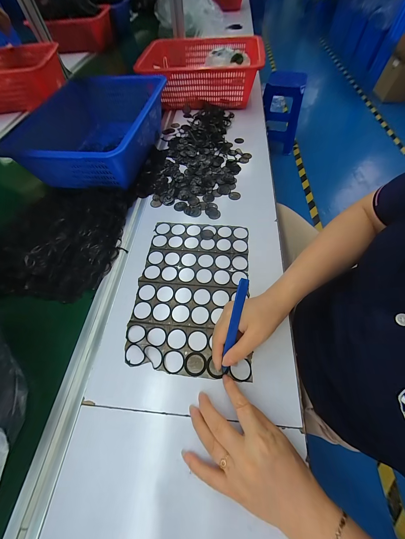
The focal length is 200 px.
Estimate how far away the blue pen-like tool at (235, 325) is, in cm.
26.9
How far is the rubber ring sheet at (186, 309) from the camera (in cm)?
36.8
